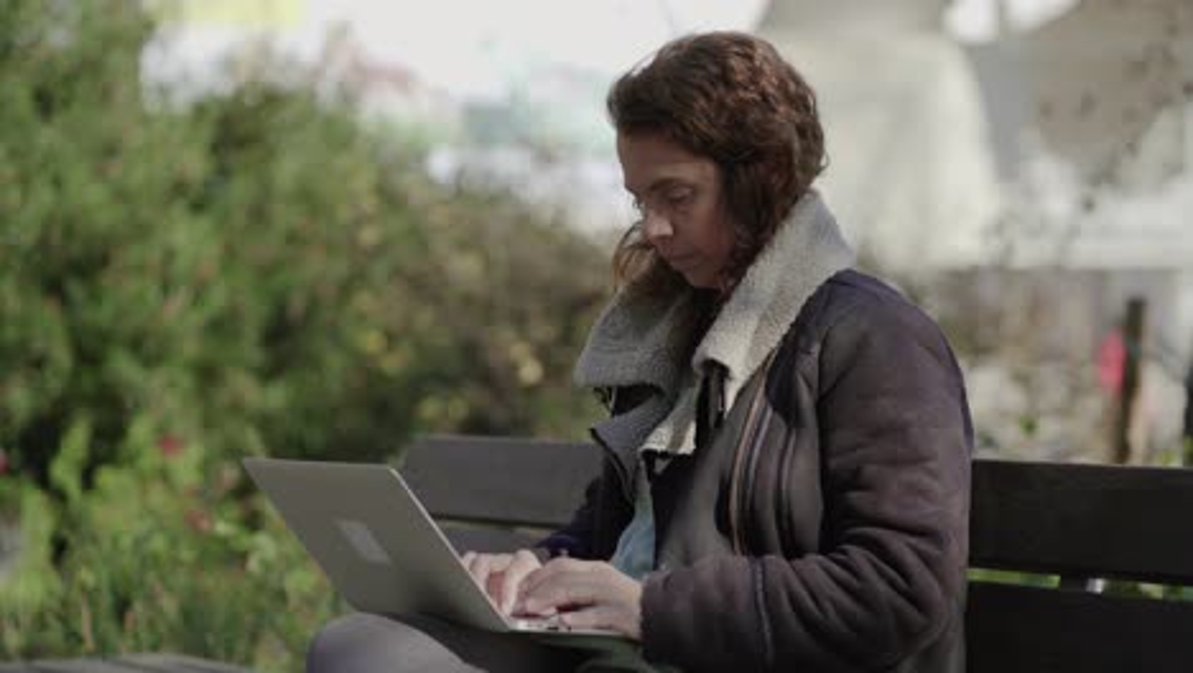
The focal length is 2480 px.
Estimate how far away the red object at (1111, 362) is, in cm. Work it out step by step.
Opposite edges: (1116, 329), (1107, 392)
Actual size ≈ 16.6 cm
Size in pixels = sqrt((1116 - 1107)^2 + (392 - 329)^2) = 64 px
Distance = focal length * actual size / size in pixels = 2480 * 16.6 / 64 = 643.2 cm
